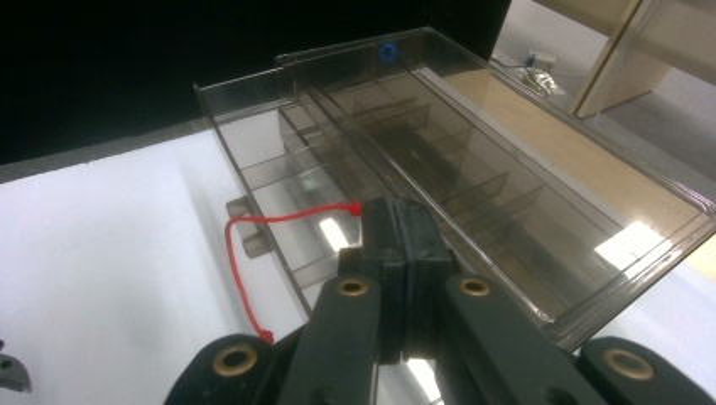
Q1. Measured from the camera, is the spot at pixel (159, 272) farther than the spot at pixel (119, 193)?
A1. No

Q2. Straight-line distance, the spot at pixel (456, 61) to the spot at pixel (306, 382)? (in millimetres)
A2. 280 mm

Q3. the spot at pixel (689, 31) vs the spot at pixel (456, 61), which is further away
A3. The spot at pixel (689, 31)

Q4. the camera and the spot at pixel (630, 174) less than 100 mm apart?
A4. No

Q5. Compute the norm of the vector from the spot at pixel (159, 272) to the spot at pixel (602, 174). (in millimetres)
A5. 287 mm

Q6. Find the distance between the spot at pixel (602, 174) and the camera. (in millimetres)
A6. 210 mm

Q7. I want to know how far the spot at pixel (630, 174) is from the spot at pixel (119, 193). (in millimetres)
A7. 356 mm

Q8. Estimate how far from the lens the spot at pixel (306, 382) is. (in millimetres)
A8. 49 mm

